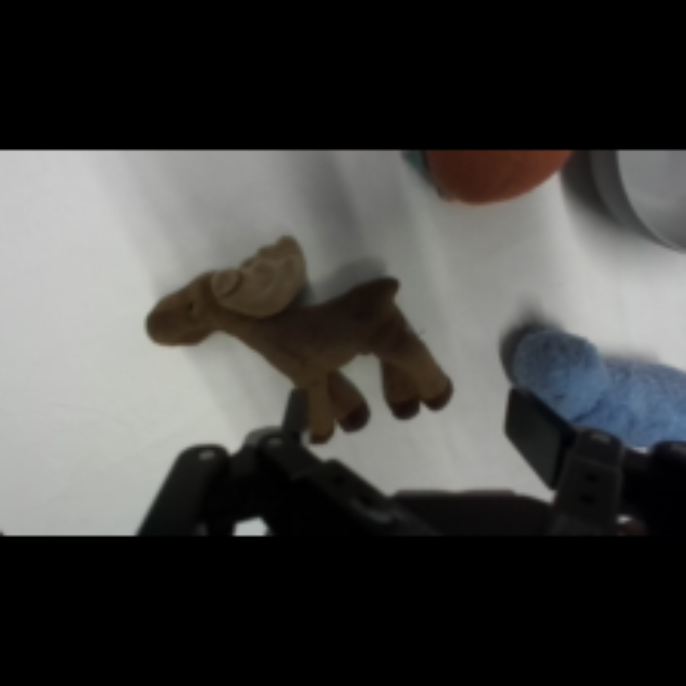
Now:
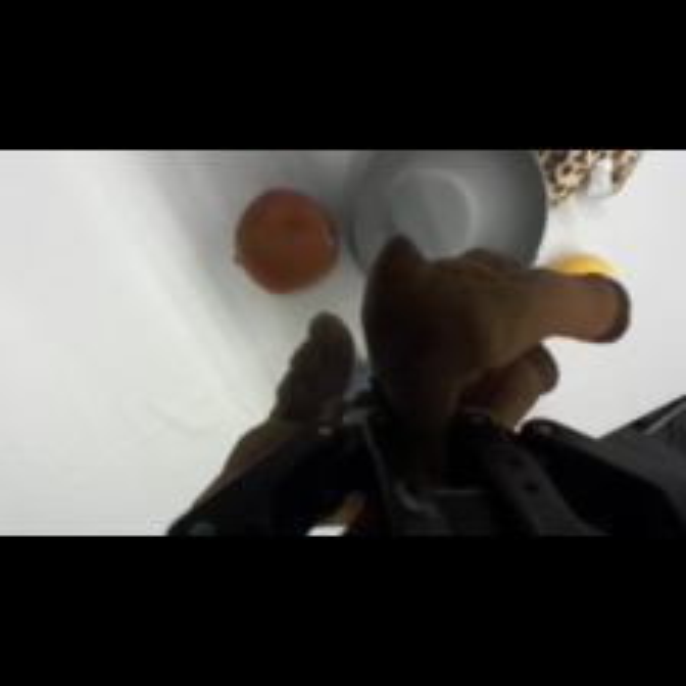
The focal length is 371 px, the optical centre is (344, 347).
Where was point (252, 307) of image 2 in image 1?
[410, 230]
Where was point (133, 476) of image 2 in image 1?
[221, 438]
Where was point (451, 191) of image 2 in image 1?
out of view
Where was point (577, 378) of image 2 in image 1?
out of view
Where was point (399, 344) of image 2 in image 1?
moved
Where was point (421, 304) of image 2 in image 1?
moved
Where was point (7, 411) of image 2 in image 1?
[79, 339]
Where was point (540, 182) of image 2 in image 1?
out of view
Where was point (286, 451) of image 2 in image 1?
on the gripper
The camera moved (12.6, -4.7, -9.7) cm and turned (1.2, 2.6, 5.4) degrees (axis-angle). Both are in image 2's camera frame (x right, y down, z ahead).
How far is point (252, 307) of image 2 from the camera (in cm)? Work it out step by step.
Same point in image 1: (410, 230)
Lens distortion: small
Without the rotation = (410, 230) rotated by (-1.2, -2.6, -5.4) degrees = (382, 234)
Parallax in x = 382 - 252 = 130 px
Pixels from centre = 382 - 344 = 38 px
Depth = (focal length · move right - pixels from centre · move ahead) / parallax = (371 · 12.6 - 38 · (-9.7)) / 130 = (4674.6 - (-368.6)) / 130 = 5043.2 / 130 = 38.8 cm
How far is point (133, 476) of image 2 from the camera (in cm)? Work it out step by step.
Same point in image 1: (221, 438)
Lens distortion: small
Without the rotation = (221, 438) rotated by (-1.2, -2.6, -5.4) degrees = (211, 460)
Parallax in x = 211 - 133 = 78 px
Pixels from centre = 211 - 344 = -133 px
Depth = (focal length · move right - pixels from centre · move ahead) / parallax = (371 · 12.6 - (-133) · (-9.7)) / 78 = (4674.6 - 1290.1) / 78 = 3384.5 / 78 = 43.4 cm
